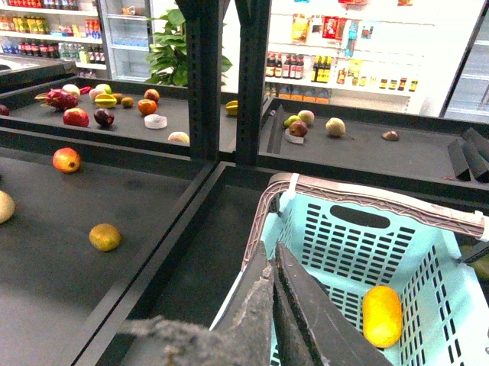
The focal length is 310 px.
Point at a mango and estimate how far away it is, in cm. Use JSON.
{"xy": [381, 314], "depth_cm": 50.9}
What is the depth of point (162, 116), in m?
1.382
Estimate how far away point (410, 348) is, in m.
0.465
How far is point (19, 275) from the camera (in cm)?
60.2
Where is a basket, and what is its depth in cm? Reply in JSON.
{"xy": [428, 252], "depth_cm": 51.4}
